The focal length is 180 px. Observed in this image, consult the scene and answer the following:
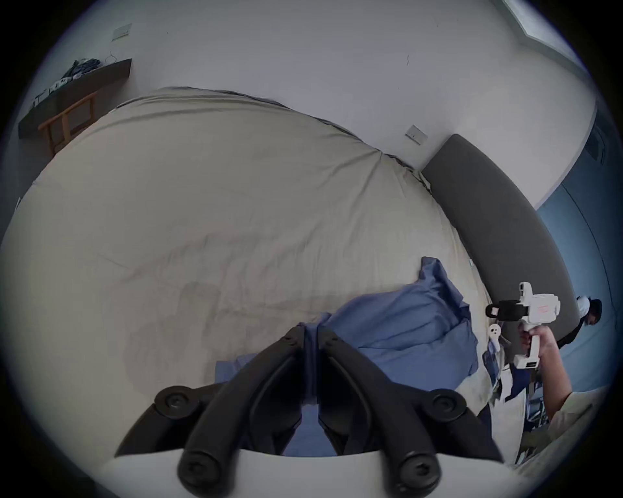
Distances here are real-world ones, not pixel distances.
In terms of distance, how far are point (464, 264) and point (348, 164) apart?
71.5 centimetres

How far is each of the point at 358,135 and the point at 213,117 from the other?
0.913 metres

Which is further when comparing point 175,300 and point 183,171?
point 183,171

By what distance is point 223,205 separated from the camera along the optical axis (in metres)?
0.305

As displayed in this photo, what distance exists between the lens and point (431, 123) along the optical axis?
3.019 feet

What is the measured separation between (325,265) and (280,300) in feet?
0.363

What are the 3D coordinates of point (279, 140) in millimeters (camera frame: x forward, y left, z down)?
(542, 106, -364)

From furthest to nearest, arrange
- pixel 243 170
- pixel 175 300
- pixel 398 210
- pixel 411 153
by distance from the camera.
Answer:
pixel 411 153
pixel 398 210
pixel 243 170
pixel 175 300

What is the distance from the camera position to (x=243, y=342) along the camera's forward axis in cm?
20.2

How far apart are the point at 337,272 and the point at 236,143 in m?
0.442

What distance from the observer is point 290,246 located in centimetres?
31.9

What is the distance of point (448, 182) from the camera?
99.8 centimetres

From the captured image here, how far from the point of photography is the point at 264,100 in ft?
2.615

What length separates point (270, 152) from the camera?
1.547 feet

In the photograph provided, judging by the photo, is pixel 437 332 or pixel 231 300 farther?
pixel 437 332

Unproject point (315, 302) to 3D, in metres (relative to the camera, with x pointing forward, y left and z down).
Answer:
(0.279, -0.007, 0.081)

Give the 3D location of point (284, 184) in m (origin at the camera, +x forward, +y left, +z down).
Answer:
(0.410, 0.064, -0.151)

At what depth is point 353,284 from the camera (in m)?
0.332

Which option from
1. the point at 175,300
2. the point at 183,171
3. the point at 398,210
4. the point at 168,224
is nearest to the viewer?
the point at 175,300

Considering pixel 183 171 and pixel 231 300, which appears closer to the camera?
pixel 231 300

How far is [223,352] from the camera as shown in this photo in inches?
7.27

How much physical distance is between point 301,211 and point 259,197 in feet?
0.298

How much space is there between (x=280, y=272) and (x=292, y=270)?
0.070 ft
